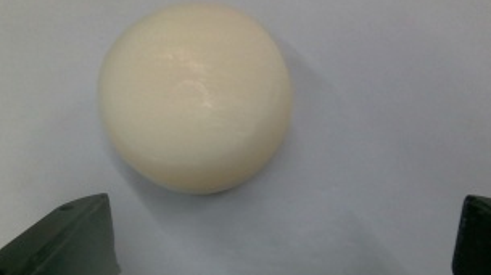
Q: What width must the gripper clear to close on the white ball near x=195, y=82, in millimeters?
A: ~63 millimeters
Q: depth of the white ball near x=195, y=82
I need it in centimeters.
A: ~11.2 centimeters
